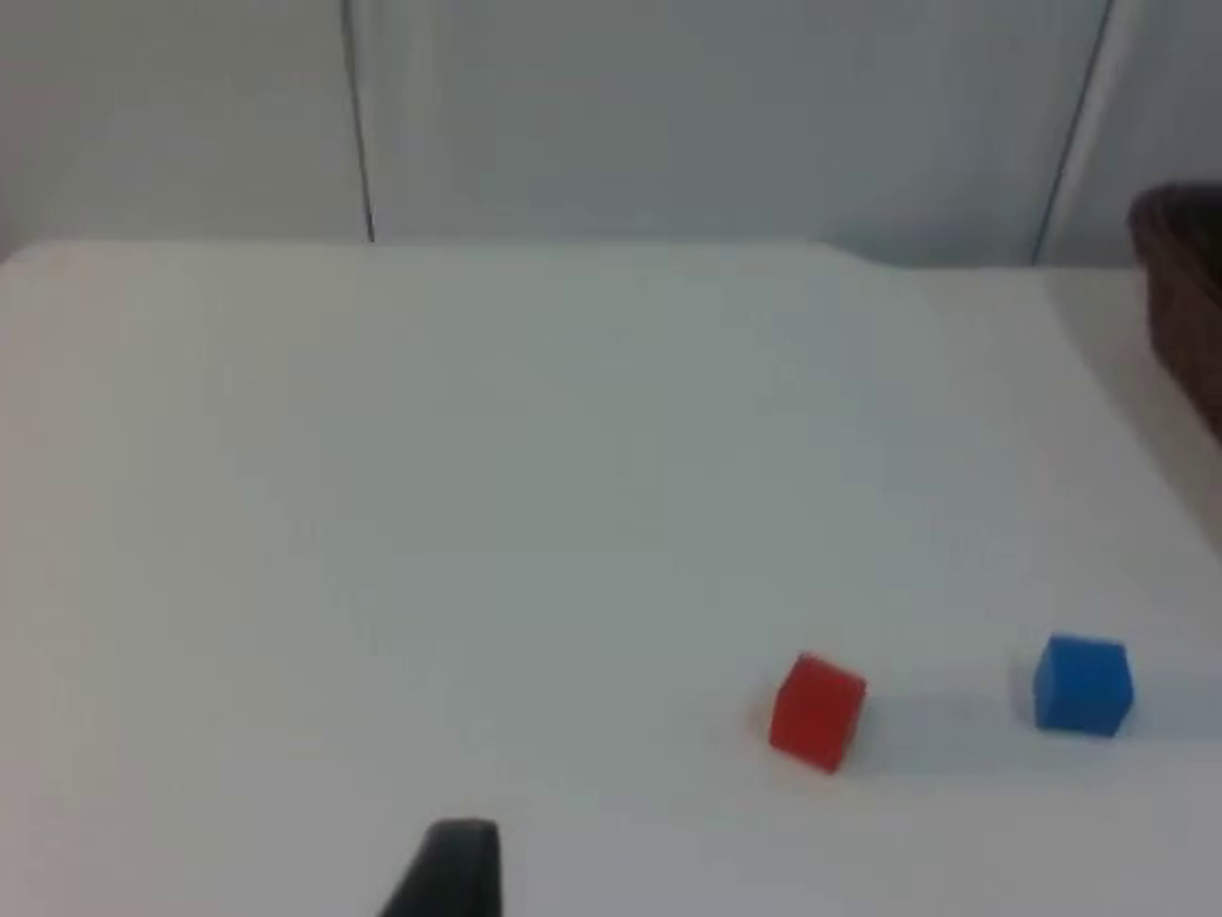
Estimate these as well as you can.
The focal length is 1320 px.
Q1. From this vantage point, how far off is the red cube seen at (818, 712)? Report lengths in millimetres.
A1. ~514 millimetres

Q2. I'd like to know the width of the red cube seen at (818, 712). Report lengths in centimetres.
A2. ~3.2 centimetres

